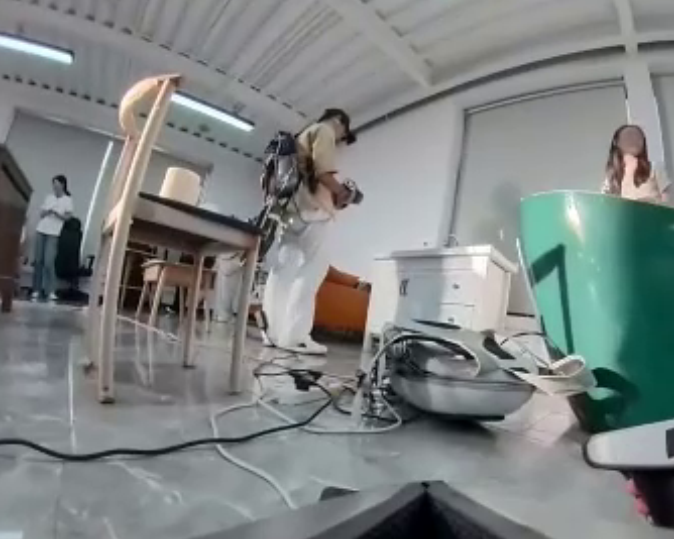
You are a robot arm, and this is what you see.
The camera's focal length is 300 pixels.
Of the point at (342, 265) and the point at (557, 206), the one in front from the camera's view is the point at (557, 206).
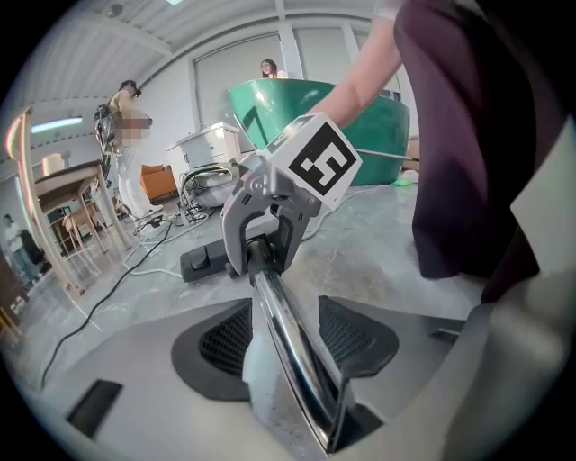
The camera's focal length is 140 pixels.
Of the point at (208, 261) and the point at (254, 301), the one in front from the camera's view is the point at (254, 301).
